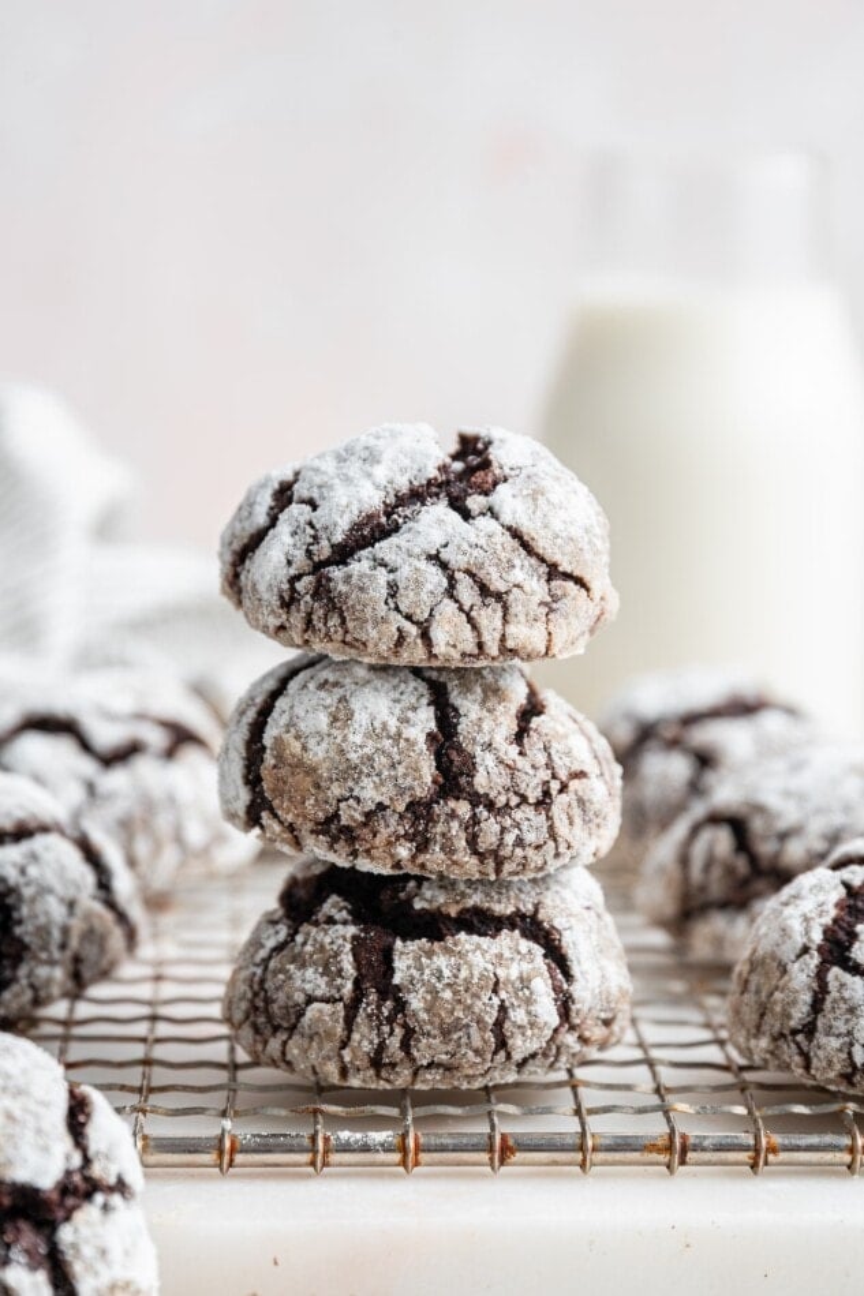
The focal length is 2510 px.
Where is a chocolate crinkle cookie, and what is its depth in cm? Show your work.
Location: (429, 978)
Edge pixels: (229, 984), (625, 973)
Size in pixels = √((625 − 229)² + (984 − 973)²) = 396 px
Actual size ≈ 5.2 cm
Distance from the camera = focal length × actual size ÷ size in pixels = 2510 × 5.2 ÷ 396 = 33.0 cm
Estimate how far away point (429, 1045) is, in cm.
32.2
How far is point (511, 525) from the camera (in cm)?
31.8
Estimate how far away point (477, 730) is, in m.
0.325
